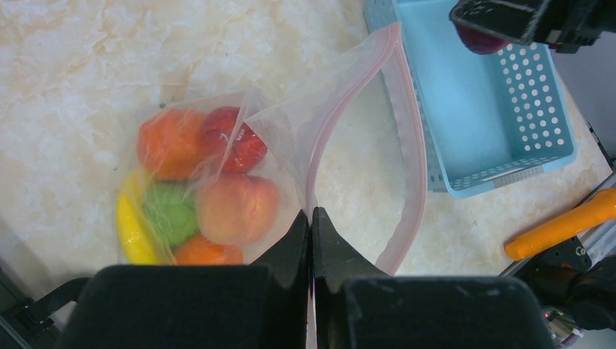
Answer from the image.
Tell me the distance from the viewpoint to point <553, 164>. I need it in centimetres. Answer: 40
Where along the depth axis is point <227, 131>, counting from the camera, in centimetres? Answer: 29
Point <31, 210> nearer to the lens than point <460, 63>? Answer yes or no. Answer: yes
